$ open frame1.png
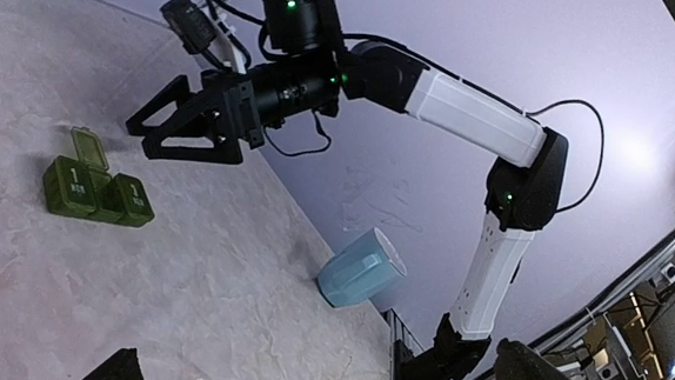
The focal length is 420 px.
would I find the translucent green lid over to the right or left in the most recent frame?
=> left
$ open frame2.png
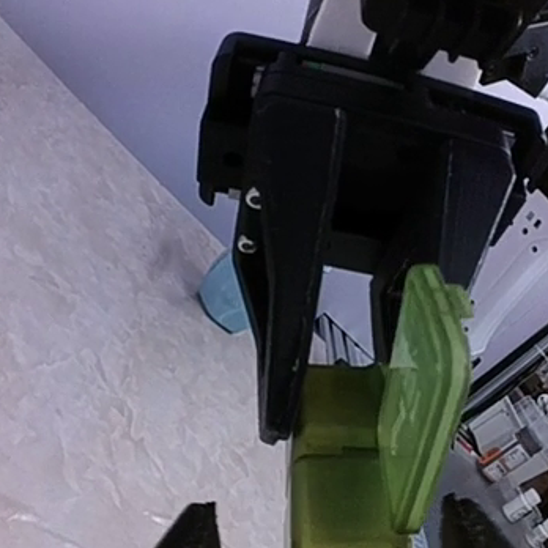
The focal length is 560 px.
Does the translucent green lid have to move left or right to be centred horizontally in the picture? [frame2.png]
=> left
